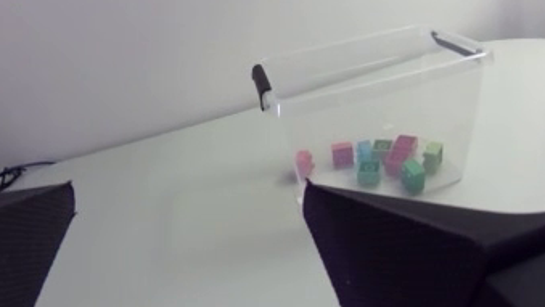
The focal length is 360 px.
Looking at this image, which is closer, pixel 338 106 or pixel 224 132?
pixel 338 106

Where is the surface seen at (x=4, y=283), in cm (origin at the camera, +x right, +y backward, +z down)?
(-5.4, -5.8, 3.1)

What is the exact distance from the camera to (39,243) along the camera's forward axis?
0.07m

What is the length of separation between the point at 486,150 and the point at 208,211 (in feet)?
1.42

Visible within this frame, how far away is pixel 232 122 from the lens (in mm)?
770

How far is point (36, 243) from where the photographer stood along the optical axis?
0.07 meters

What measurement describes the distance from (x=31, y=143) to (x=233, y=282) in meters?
0.62

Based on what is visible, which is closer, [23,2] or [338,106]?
[338,106]

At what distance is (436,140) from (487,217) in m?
0.39

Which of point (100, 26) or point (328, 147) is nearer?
point (328, 147)

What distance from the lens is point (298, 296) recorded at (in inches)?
14.23

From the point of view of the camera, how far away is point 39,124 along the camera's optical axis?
2.284ft

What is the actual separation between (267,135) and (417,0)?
0.56 meters

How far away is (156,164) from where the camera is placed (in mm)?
667

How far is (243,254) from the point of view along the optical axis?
430 millimetres

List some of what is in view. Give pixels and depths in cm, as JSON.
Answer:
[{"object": "container", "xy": [372, 92], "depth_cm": 35.2}]

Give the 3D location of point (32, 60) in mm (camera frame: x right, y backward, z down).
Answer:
(-501, -629, -188)

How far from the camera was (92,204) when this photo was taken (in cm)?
57.0
